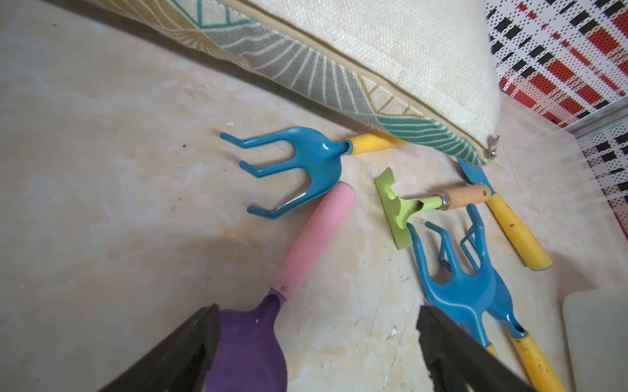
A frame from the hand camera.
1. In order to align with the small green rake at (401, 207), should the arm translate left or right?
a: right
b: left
a
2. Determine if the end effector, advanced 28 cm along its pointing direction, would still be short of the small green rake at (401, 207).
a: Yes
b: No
b
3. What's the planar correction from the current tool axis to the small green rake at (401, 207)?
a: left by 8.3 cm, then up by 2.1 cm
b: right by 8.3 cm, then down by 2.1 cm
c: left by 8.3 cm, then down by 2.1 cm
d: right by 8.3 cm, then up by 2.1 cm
b
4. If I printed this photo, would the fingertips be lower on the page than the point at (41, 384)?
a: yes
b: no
b
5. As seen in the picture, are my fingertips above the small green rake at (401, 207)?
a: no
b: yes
a
